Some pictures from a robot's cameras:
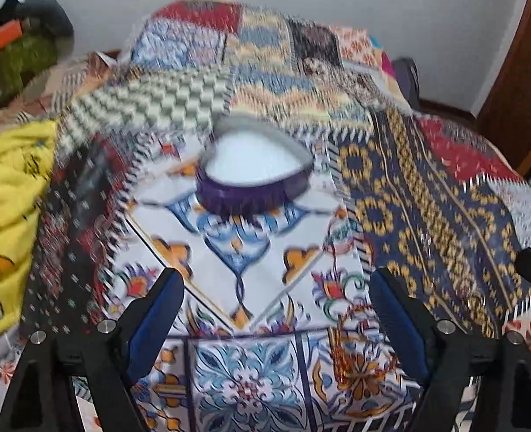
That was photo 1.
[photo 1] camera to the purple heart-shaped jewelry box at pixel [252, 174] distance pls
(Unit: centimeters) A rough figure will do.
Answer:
21 cm.
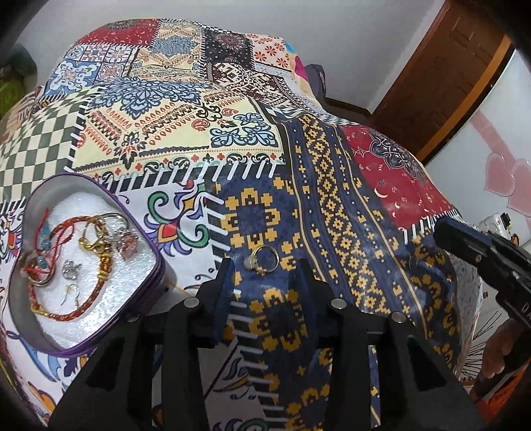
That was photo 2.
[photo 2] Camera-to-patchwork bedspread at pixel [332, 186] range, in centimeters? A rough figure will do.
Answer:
18 cm.
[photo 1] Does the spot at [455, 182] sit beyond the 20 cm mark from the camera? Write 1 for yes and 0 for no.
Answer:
1
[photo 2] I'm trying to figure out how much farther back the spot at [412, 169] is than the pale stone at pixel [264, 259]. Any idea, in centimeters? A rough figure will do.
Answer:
Around 6 cm deeper.
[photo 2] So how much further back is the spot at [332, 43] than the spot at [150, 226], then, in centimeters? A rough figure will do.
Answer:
Around 95 cm deeper.
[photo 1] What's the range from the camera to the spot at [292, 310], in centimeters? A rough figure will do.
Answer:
About 17 cm from the camera.
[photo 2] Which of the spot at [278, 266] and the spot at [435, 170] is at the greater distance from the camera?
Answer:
The farther one is the spot at [435, 170].
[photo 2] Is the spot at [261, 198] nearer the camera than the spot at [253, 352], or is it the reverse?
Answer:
The spot at [253, 352] is nearer the lens.
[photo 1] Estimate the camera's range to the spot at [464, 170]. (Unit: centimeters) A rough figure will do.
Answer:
The camera is 25 cm from the spot at [464, 170].
